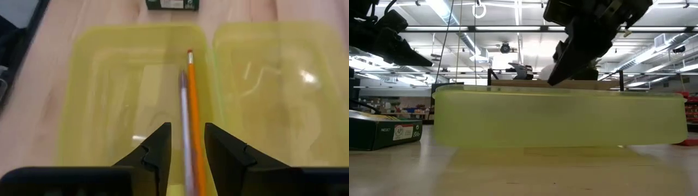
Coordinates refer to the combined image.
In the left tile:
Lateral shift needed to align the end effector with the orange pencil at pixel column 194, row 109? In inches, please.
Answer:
My estimate is 0.5 in to the right.
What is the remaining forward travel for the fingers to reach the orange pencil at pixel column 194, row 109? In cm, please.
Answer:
About 8.1 cm, forward only.
